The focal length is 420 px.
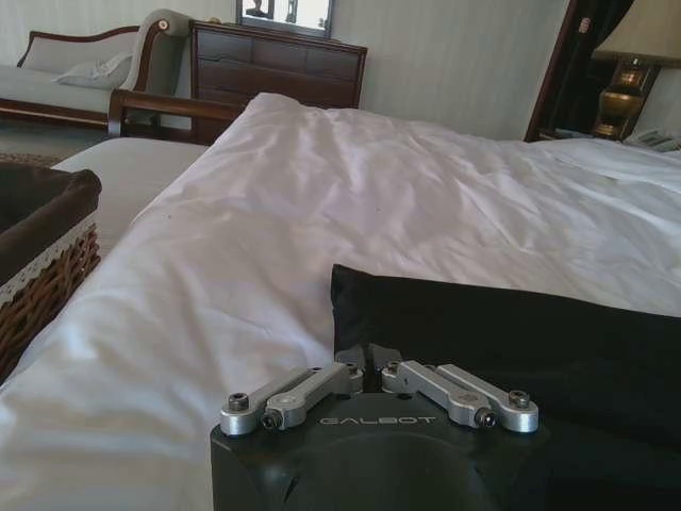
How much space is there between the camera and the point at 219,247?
35.6 centimetres

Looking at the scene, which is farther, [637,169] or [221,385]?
[637,169]

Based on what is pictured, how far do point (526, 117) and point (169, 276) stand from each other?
387.1 centimetres

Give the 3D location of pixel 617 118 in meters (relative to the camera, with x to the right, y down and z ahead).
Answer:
(1.535, -0.797, 2.323)

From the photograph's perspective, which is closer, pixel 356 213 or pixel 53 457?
pixel 53 457

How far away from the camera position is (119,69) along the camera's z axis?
8.319 ft

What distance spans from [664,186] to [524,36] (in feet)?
9.269

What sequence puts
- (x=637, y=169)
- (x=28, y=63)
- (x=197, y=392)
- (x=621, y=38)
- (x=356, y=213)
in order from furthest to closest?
(x=28, y=63)
(x=621, y=38)
(x=637, y=169)
(x=356, y=213)
(x=197, y=392)

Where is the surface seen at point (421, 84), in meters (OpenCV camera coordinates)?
(0.642, -1.426, 3.375)

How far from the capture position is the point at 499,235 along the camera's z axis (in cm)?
59.5

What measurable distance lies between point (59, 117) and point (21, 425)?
3.028 meters

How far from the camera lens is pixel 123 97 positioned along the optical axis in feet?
4.824

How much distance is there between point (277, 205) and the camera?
20.65 inches

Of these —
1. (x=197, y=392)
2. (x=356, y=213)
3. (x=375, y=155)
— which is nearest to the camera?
(x=197, y=392)

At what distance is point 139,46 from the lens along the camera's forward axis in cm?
244.0

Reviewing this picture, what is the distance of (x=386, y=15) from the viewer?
313.6cm

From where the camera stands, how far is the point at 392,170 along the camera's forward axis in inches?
30.35

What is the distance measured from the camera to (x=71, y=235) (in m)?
0.378

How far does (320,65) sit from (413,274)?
273.4 cm

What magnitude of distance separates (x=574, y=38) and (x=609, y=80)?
43.4cm

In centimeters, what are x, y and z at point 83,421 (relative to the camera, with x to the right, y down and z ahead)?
(-11.8, 7.2, 19.0)

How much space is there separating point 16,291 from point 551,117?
3.866m

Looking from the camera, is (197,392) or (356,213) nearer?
(197,392)
